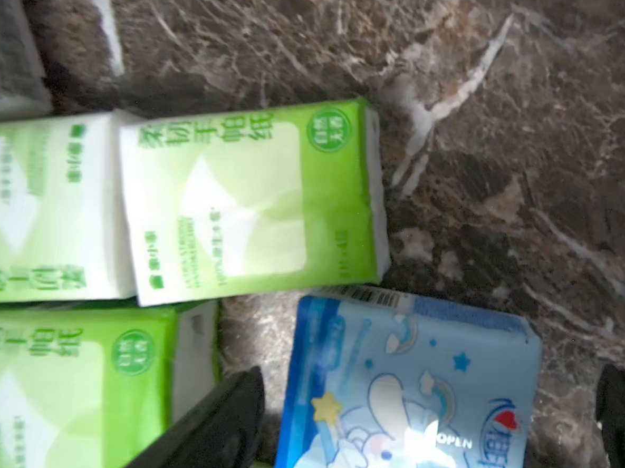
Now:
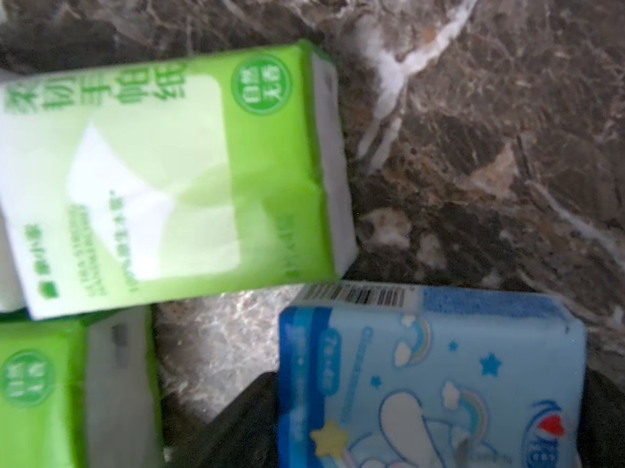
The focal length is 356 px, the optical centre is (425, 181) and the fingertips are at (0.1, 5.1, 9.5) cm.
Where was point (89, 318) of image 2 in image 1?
[181, 307]
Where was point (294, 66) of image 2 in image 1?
[353, 116]
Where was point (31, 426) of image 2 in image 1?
[133, 391]
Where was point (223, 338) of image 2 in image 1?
[274, 333]
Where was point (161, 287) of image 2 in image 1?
[242, 283]
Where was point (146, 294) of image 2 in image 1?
[229, 288]
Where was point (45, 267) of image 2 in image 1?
[156, 264]
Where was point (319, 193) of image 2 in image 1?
[368, 214]
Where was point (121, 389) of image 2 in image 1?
[194, 370]
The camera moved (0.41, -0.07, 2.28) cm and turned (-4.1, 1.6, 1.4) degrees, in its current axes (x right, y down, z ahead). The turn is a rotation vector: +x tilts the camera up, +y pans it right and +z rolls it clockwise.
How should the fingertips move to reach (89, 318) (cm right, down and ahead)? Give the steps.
In image 1: (181, 307)
Lens distortion: small
With the camera's turn undone = (181, 307) rotated by (4.1, -1.6, -1.4) degrees = (175, 287)
Parallax in x = 175 − 89 = 86 px
Pixels from centre = 175 − 425 = -250 px
Depth = (focal length × move right − pixels from centre × move ahead) ÷ parallax = (356 × 0.41 − (-250) × 2.28) ÷ 86 = (145.96 − (-570)) ÷ 86 = 715.96 ÷ 86 = 8.3 cm
Right of the camera ≈ -7.9 cm
Down from the camera ≈ 3.0 cm
From the fingertips = (right, down, depth) − fingertips = (-7.9, 3.0, 8.3) − (0.1, 5.1, 9.5) = (-8.0, -2.1, -1.2) cm
Is that point where the fingertips would close? no
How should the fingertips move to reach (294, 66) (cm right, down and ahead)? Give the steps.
In image 1: (353, 116)
Lens distortion: small
With the camera's turn undone = (353, 116) rotated by (4.1, -1.6, -1.4) degrees = (339, 91)
Parallax in x = 339 − 294 = 45 px
Pixels from centre = 339 − 425 = -86 px
Depth = (focal length × move right − pixels from centre × move ahead) ÷ parallax = (356 × 0.41 − (-86) × 2.28) ÷ 45 = (145.96 − (-196.08)) ÷ 45 = 342.04 ÷ 45 = 7.6 cm
Right of the camera ≈ -2.8 cm
Down from the camera ≈ -2.3 cm
From the fingertips = (right, down, depth) − fingertips = (-2.8, -2.3, 7.6) − (0.1, 5.1, 9.5) = (-2.9, -7.4, -1.9) cm
Is that point where the fingertips would close? no
